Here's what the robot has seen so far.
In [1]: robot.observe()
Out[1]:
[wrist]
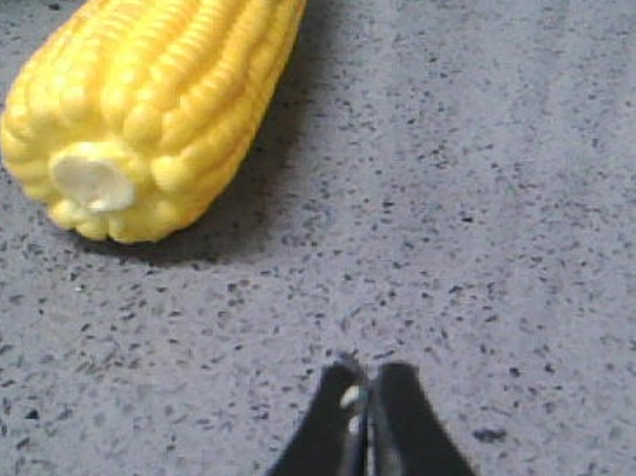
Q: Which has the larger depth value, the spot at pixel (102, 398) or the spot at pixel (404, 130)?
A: spot at pixel (404, 130)
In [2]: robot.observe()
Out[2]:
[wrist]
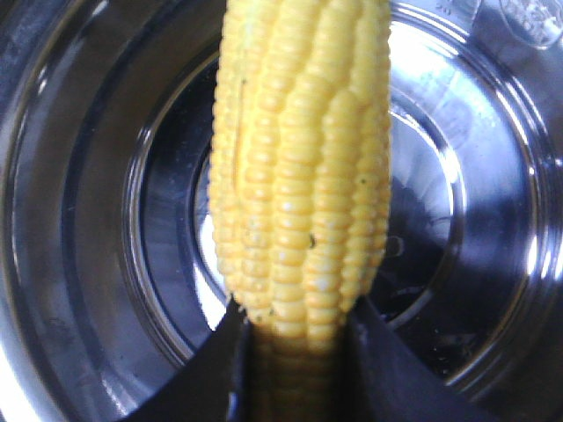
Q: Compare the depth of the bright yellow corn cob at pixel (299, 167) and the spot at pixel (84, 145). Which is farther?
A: spot at pixel (84, 145)
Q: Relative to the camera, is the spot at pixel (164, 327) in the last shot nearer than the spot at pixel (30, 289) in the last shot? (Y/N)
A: N.
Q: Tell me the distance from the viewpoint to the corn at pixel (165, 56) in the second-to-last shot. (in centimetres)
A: 18.0
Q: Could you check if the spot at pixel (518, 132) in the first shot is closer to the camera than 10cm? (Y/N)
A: N.
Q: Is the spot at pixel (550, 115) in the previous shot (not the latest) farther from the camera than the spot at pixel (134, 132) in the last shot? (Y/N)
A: Y.
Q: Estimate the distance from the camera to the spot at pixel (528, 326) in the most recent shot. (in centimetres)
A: 17.5
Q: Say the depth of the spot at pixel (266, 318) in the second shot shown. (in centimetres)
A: 8.8
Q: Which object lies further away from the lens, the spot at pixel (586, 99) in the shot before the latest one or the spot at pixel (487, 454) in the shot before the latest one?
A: spot at pixel (586, 99) in the shot before the latest one
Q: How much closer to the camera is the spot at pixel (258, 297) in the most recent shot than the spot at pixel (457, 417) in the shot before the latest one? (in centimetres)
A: 7.9
